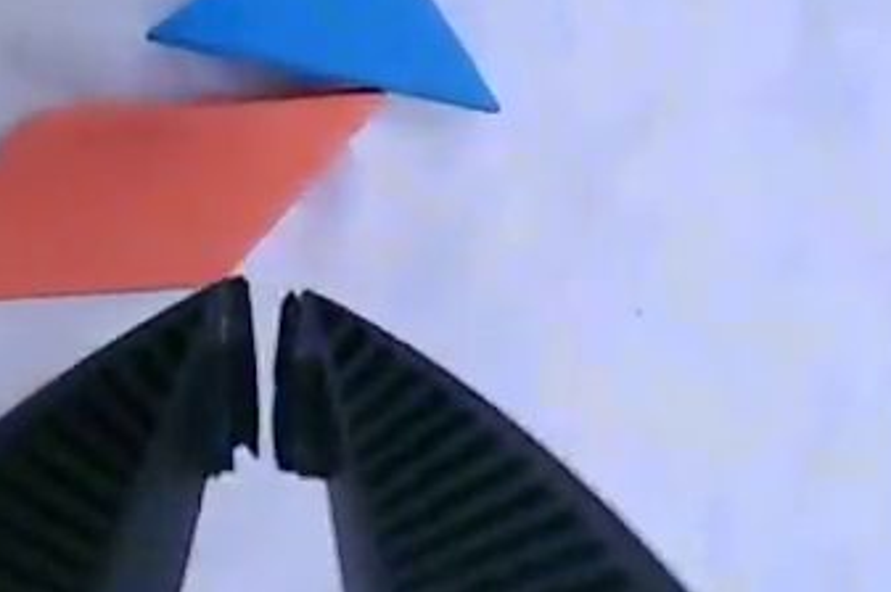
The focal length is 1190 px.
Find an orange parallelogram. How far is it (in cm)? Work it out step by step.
Location: (101, 199)
Endpoints: (124, 104), (136, 289)
Apparent size = √((136 - 124)² + (289 - 104)²) = 185 px
Actual size ≈ 2.6 cm
Depth = focal length × actual size / apparent size = 1190 × 2.6 / 185 = 16.7 cm
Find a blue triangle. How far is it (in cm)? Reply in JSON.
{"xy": [329, 6], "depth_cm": 15.6}
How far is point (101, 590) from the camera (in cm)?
8.9
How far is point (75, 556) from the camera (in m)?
0.092
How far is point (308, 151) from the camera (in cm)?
16.1
